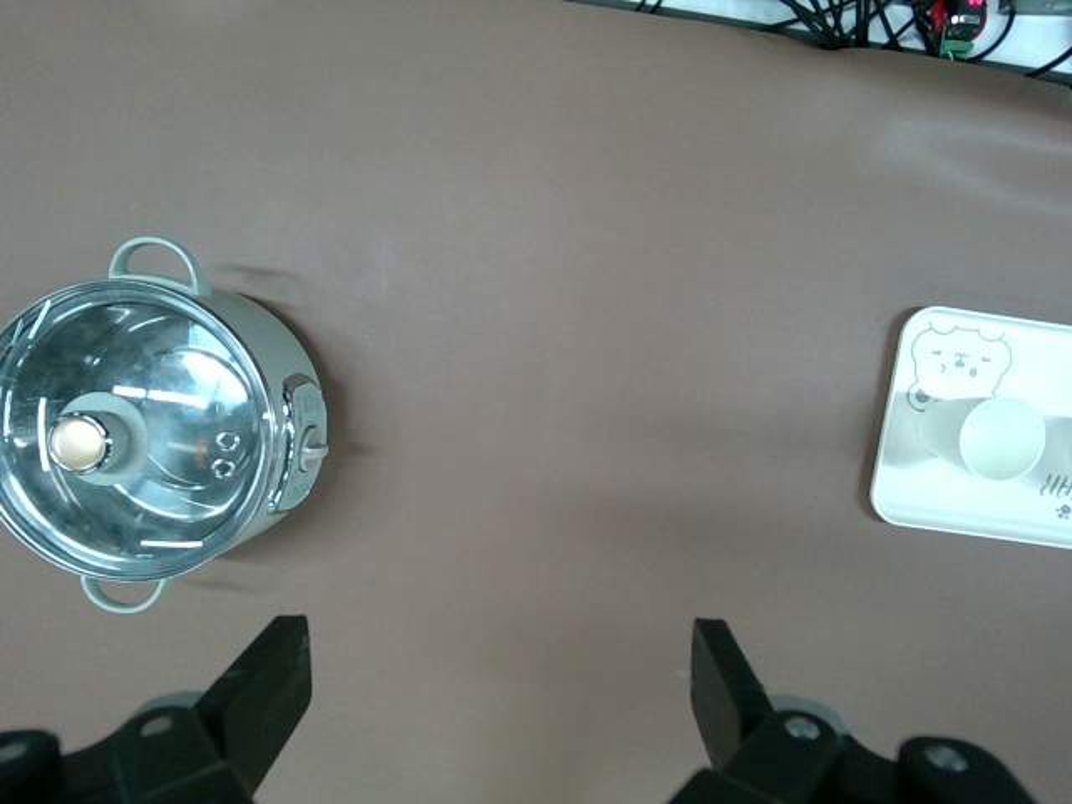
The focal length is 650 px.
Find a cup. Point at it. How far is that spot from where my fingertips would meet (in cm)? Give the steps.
Where the fingertips would meet: at (500, 654), depth ≈ 16.4 cm
Cup: at (992, 436), depth ≈ 56.9 cm
Ahead = object depth - fingertip depth = 56.9 - 16.4 = 40.5 cm
Right of the fingertips ≈ 40.9 cm
Down from the fingertips ≈ -3.8 cm
Distance = √(ahead² + right² + down²) = √(40.5² + 40.9² + (-3.8)²) = 57.7 cm
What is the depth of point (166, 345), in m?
0.580
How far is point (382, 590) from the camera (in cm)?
66.1
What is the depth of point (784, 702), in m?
0.676
